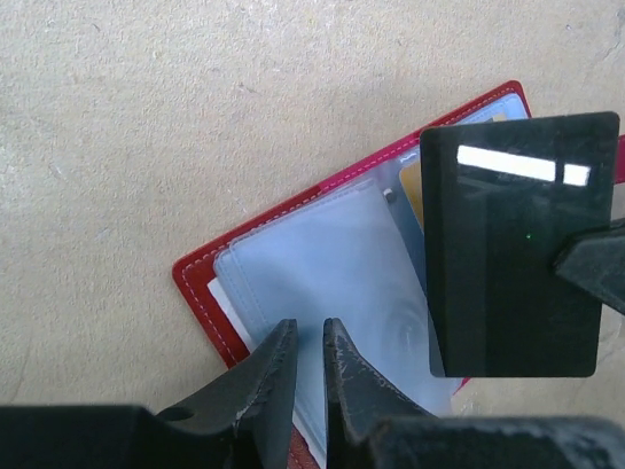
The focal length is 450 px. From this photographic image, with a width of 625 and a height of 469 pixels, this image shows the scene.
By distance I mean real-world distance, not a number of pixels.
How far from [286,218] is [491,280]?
7.0cm

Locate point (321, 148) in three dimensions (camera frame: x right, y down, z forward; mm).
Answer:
(3, -30, 160)

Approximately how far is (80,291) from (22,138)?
4.6 centimetres

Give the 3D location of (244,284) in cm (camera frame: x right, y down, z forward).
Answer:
(-2.3, 1.7, 15.1)

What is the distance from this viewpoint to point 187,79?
14.2 centimetres

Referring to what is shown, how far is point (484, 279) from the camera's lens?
136 millimetres

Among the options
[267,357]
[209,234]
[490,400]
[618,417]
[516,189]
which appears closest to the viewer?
[267,357]

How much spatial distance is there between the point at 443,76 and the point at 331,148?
2.21 inches

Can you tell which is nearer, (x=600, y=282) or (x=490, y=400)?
(x=600, y=282)

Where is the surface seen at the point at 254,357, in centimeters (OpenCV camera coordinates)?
(-1.4, 2.9, 10.6)

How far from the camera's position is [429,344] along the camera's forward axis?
0.497ft

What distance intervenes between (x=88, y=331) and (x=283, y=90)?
0.326ft

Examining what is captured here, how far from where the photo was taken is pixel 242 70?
0.485ft

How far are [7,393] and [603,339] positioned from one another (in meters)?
0.260

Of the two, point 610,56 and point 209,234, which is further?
point 610,56

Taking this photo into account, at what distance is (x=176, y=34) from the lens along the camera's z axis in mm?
140

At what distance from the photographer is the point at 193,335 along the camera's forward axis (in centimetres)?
14.9

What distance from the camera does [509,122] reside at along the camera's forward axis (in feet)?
0.402

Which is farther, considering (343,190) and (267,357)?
(343,190)

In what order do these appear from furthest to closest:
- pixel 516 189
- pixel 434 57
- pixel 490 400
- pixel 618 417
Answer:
1. pixel 618 417
2. pixel 490 400
3. pixel 434 57
4. pixel 516 189

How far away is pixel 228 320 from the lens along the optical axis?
0.496 ft

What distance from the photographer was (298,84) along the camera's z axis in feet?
0.508

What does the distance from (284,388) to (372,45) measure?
12.3 centimetres
